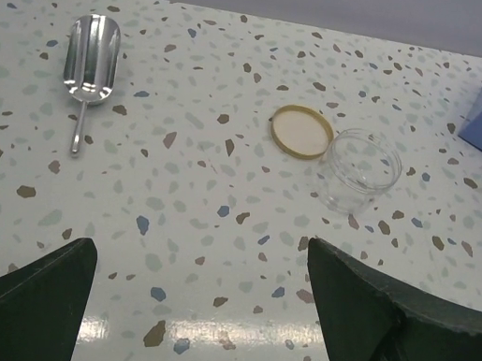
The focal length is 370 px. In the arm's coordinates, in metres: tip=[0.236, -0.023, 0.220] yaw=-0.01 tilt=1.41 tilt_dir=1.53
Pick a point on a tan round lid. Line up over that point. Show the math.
Tan round lid: at (300, 131)
Going straight down, the gripper lands at: (165, 338)
Gap right in the image ≈ 0.162 m
Gap up in the image ≈ 0.264 m
Image right, in the arm's axes = (cos(yaw), sin(yaw)) = (cos(-0.01), sin(-0.01)) = (1.000, -0.010)
Image up, in the arm's axes = (-sin(yaw), cos(yaw)) = (0.010, 1.000)
Move = gap right * image right + gap up * image up = 0.162 * (1.000, -0.010) + 0.264 * (0.010, 1.000) = (0.165, 0.262) m
New position = tip + move = (0.236, -0.023) + (0.165, 0.262) = (0.401, 0.239) m
Length of the move = sqrt(0.165^2 + 0.262^2) = 0.310 m
Lined up before the move (within 0.02 m)? 0.310 >= 0.02, so no
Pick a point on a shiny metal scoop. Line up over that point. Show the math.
Shiny metal scoop: at (90, 65)
Going straight down, the gripper lands at: (165, 338)
Gap right in the image ≈ -0.111 m
Gap up in the image ≈ 0.288 m
Image right, in the arm's axes = (cos(yaw), sin(yaw)) = (cos(-0.01), sin(-0.01)) = (1.000, -0.010)
Image up, in the arm's axes = (-sin(yaw), cos(yaw)) = (0.010, 1.000)
Move = gap right * image right + gap up * image up = -0.111 * (1.000, -0.010) + 0.288 * (0.010, 1.000) = (-0.108, 0.289) m
New position = tip + move = (0.236, -0.023) + (-0.108, 0.289) = (0.128, 0.266) m
Length of the move = sqrt((-0.108)^2 + 0.289^2) = 0.309 m
Lined up before the move (within 0.02 m)? 0.309 >= 0.02, so no
